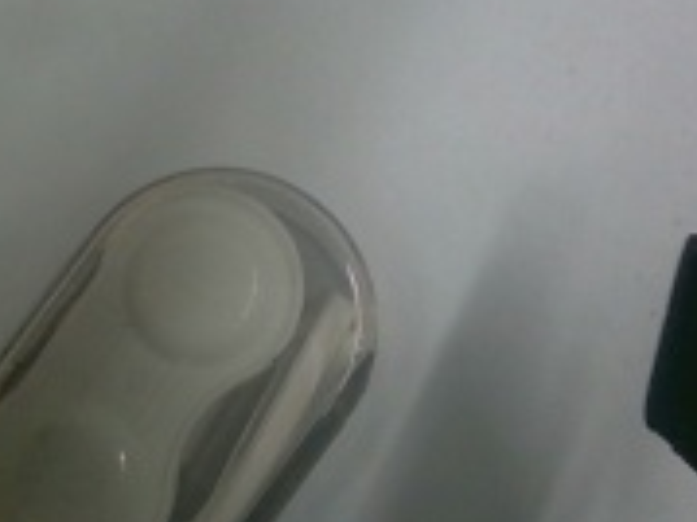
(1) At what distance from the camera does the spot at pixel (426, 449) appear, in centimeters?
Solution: 12.6 centimeters
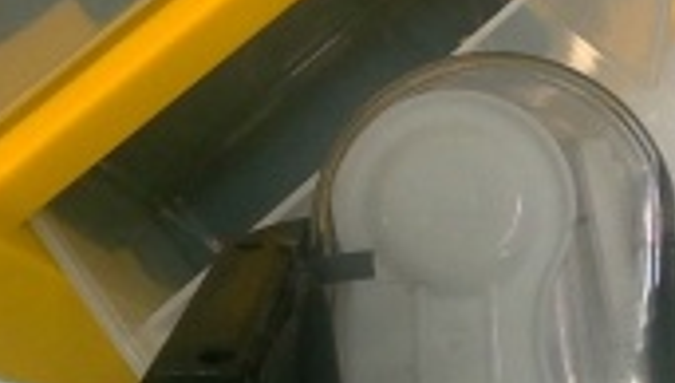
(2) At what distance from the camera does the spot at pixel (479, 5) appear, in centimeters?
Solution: 23.0 centimeters
